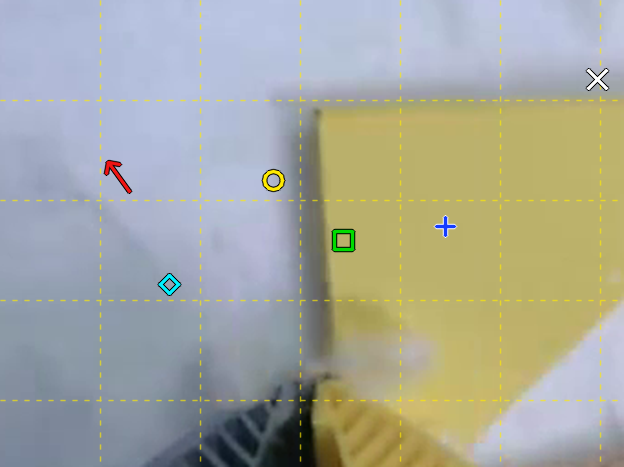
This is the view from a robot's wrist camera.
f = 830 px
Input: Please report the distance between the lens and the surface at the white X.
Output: 12.4 cm.
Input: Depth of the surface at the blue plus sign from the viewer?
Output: 12.3 cm.
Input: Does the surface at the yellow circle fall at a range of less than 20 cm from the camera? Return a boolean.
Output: True
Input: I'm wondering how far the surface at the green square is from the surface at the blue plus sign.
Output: 1.5 cm.
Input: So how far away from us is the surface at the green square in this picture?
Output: 12.3 cm.
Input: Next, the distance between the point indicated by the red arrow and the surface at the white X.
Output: 7.4 cm.
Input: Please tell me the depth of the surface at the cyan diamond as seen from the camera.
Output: 13.2 cm.
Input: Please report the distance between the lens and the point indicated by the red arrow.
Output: 12.6 cm.
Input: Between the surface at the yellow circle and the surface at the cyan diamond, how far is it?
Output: 2.4 cm.
